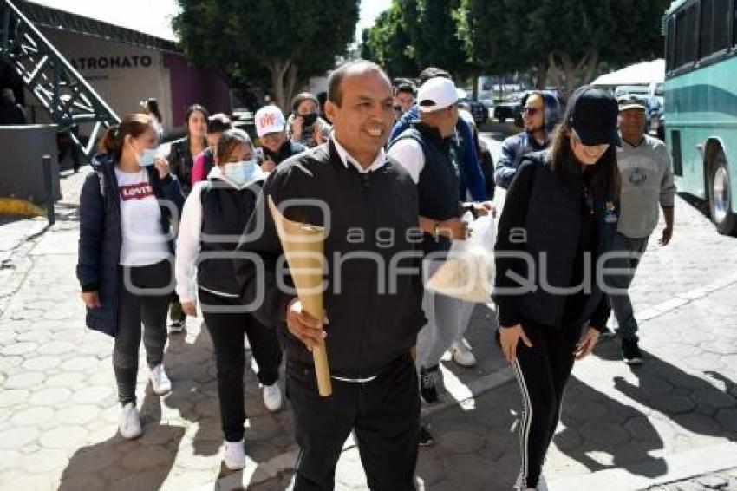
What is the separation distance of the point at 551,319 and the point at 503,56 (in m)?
30.0

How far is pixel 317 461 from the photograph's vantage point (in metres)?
2.51

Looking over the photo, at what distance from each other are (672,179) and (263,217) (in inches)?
145

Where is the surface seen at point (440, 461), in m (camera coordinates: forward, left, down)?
(3.78, -0.40, 1.20)

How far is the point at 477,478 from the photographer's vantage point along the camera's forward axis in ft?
11.8

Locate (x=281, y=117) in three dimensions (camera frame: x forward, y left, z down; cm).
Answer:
(491, 63, -92)

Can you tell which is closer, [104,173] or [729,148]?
[104,173]

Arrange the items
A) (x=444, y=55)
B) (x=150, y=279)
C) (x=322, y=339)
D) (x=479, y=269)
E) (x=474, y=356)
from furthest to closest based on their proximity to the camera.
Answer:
1. (x=444, y=55)
2. (x=474, y=356)
3. (x=150, y=279)
4. (x=479, y=269)
5. (x=322, y=339)

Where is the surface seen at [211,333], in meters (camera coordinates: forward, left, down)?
(3.73, 0.86, 0.48)

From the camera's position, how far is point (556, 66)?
30.2m

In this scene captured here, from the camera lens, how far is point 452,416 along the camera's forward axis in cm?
429

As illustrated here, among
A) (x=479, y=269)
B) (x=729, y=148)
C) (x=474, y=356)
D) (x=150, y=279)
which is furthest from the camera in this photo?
(x=729, y=148)

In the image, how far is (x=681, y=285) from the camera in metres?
6.88

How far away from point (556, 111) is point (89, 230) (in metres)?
3.48

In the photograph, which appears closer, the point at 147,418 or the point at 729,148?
the point at 147,418

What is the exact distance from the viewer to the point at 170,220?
14.3 feet

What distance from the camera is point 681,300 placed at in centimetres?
641

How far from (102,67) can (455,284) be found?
27.6m

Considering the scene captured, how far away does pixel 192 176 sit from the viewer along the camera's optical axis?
543 cm

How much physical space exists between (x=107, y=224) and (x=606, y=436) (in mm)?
3184

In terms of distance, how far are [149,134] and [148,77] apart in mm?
26472

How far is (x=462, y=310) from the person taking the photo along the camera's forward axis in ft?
14.0

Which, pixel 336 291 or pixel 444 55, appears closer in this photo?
pixel 336 291
